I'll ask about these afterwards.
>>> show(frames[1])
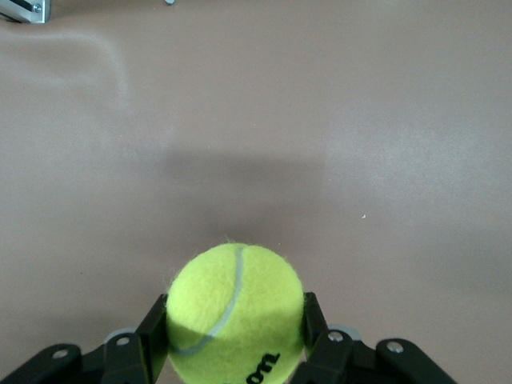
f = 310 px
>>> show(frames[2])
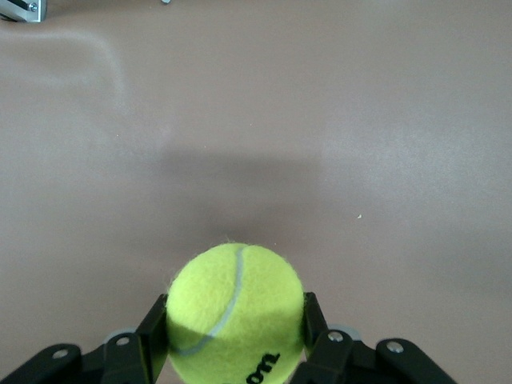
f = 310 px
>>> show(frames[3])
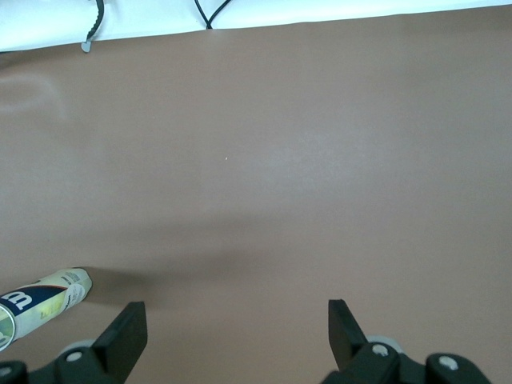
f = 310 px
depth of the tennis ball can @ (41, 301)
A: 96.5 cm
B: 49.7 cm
B
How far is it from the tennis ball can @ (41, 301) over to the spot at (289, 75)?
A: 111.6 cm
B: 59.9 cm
B
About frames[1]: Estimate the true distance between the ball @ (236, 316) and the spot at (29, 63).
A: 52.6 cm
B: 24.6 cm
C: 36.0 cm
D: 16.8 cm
A
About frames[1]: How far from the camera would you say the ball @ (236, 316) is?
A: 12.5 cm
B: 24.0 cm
A
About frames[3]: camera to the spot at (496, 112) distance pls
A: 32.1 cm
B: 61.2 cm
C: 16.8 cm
B
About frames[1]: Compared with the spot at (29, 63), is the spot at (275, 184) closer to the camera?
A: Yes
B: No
A
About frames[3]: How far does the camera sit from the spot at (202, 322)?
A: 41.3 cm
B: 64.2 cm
B
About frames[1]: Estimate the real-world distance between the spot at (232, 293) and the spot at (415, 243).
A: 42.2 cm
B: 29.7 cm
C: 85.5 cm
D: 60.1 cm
B
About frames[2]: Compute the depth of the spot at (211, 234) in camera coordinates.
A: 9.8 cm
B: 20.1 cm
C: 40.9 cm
C
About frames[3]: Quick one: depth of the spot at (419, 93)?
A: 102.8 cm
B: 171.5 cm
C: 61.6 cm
C
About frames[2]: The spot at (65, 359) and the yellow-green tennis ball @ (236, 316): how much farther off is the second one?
2.3 cm.
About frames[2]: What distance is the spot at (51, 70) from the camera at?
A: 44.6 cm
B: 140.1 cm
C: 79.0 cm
A
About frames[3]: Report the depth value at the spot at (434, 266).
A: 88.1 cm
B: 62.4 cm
B
